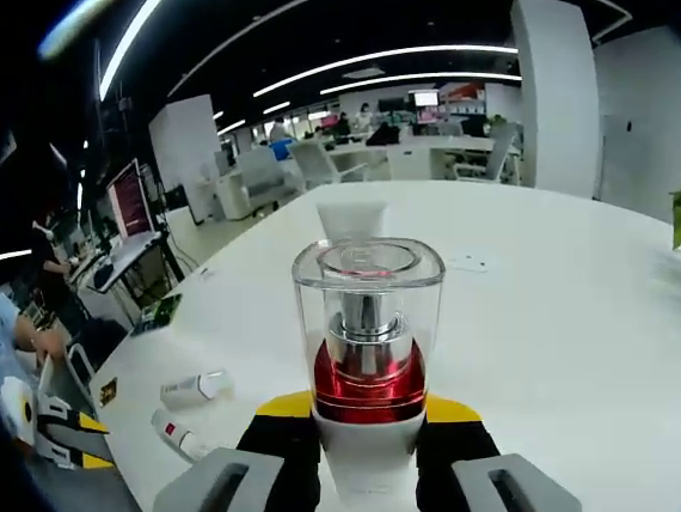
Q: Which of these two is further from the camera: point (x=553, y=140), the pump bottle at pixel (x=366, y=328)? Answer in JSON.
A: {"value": "point (x=553, y=140)"}
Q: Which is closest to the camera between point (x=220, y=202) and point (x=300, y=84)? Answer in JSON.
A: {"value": "point (x=220, y=202)"}
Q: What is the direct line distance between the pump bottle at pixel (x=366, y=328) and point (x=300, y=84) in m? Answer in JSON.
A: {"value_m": 6.26}
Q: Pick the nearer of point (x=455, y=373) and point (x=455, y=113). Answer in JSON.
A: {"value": "point (x=455, y=373)"}
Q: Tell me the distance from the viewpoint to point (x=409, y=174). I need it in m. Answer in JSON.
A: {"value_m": 2.09}
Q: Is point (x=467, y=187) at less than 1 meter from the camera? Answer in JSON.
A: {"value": true}
